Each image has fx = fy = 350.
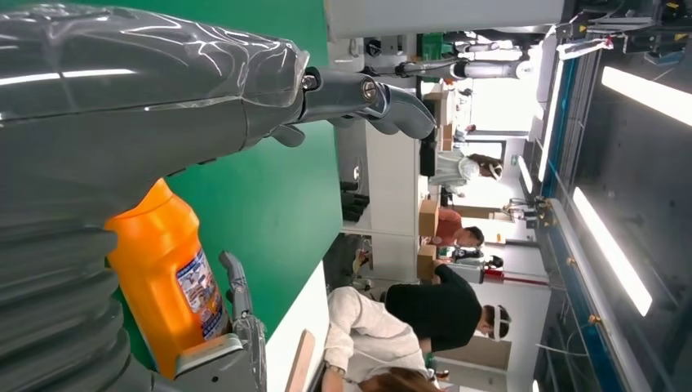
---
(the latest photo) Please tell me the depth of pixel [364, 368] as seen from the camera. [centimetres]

108.1

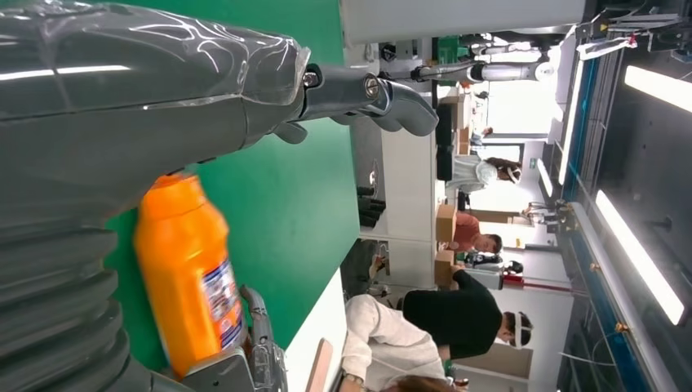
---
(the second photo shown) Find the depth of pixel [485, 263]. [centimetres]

322.5

